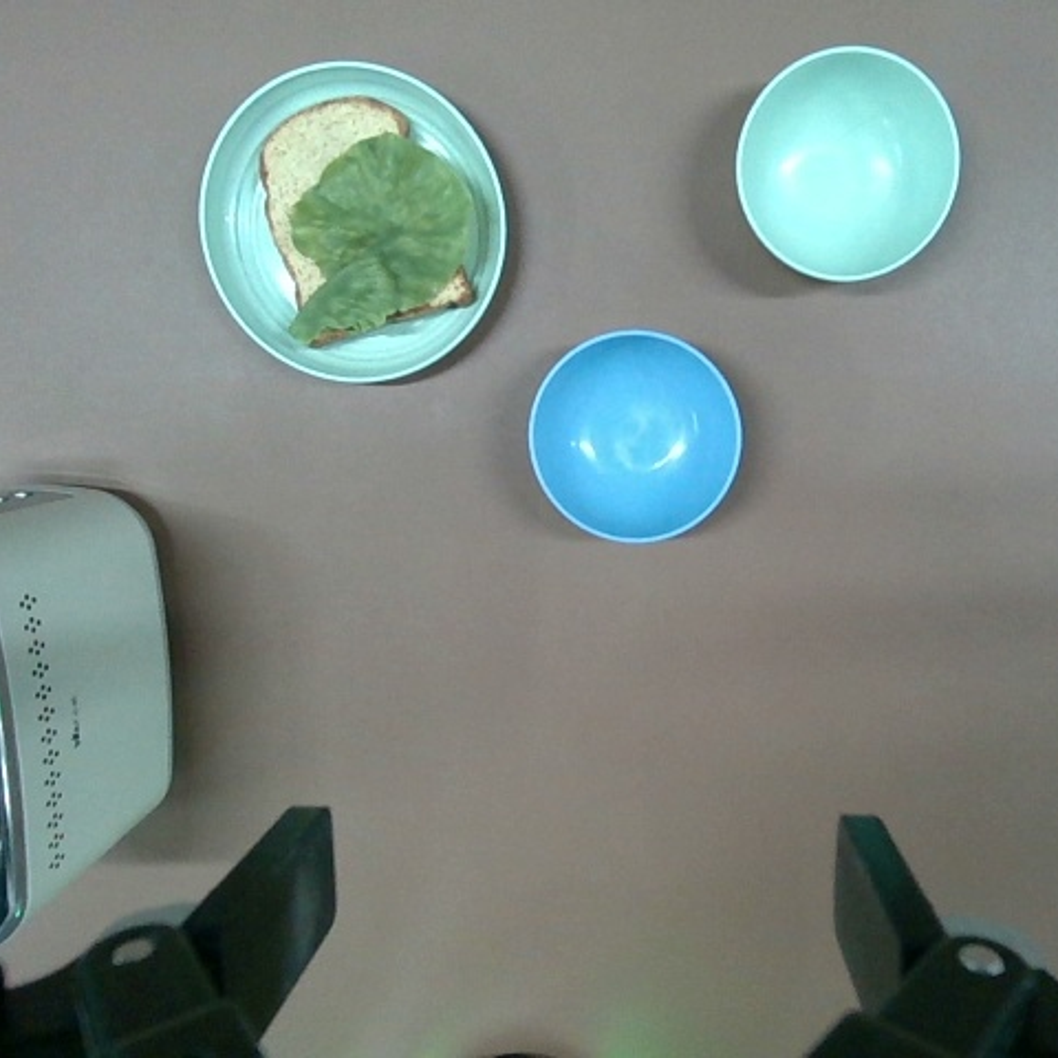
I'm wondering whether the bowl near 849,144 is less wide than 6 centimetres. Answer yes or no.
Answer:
No.
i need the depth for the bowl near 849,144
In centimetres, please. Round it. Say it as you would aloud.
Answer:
Fifty-five centimetres.
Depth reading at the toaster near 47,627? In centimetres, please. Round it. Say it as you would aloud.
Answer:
Forty-nine centimetres.
